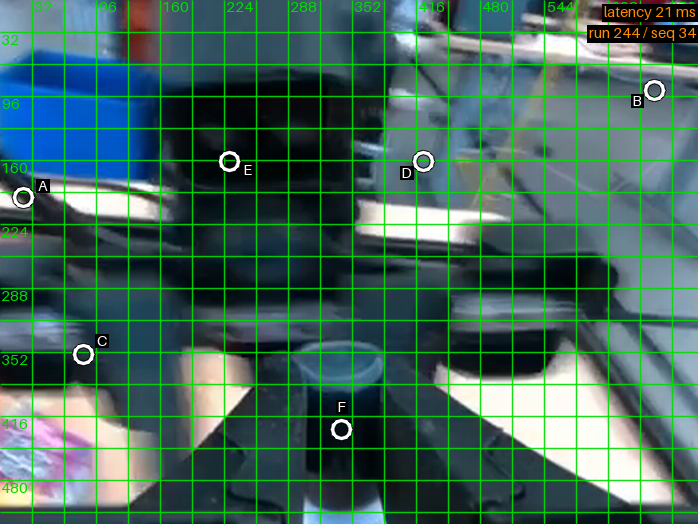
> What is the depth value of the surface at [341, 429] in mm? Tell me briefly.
94 millimeters from the camera.
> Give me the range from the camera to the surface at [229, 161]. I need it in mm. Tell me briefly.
About 165 millimeters.
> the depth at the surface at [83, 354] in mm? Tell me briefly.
Close to 179 millimeters.
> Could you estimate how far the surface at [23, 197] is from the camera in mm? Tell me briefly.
Around 510 millimeters.
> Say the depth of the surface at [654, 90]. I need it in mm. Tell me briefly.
Depth: 4724 millimeters.
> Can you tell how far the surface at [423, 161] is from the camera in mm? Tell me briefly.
3057 millimeters or so.
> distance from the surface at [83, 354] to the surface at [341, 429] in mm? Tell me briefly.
It's about 118 millimeters.
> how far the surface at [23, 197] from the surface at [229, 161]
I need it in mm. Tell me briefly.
About 431 millimeters apart.
